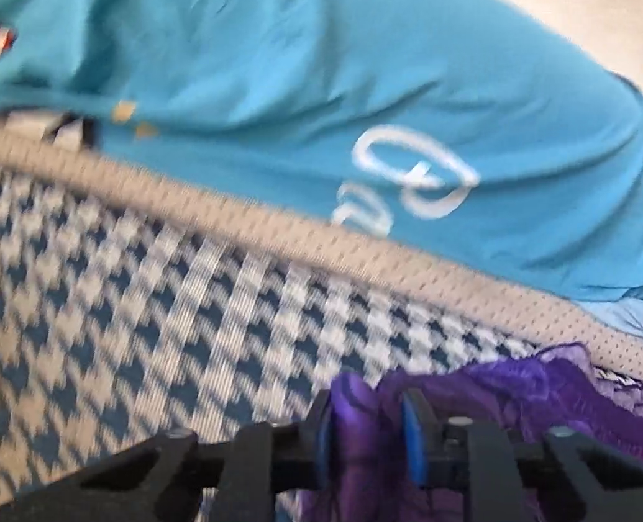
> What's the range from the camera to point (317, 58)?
Somewhere near 231 mm.
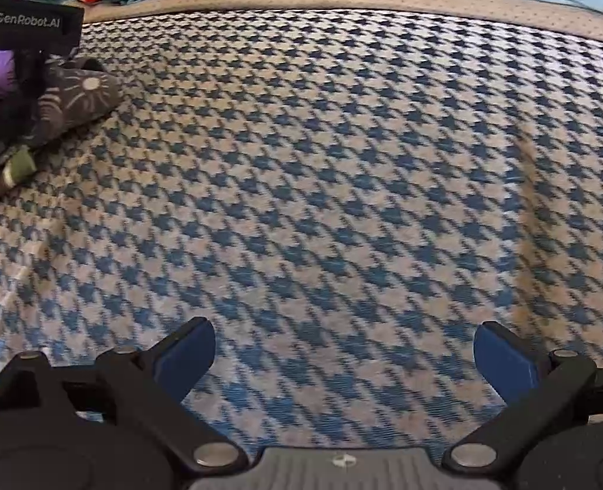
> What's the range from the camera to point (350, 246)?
Somewhere near 260 mm.
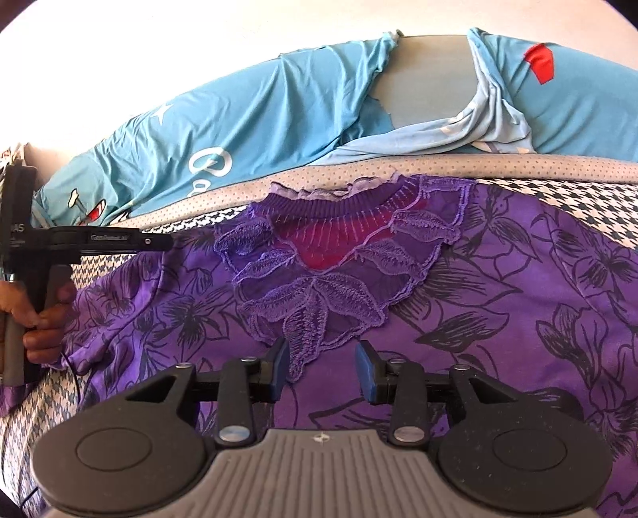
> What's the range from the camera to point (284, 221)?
Somewhere near 285 mm.
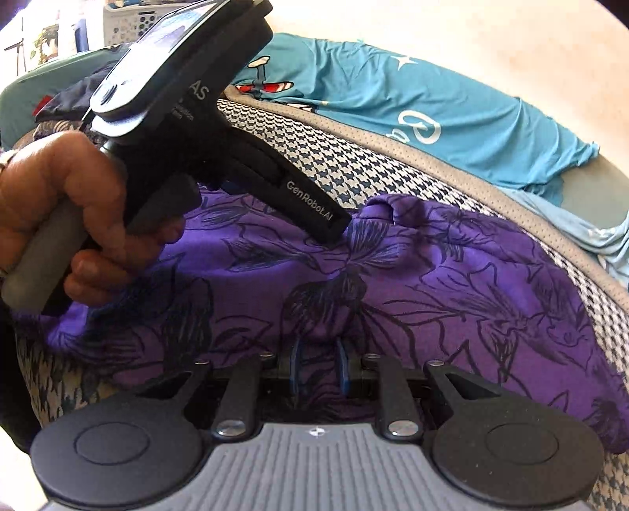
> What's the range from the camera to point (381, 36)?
Somewhere near 439 mm.
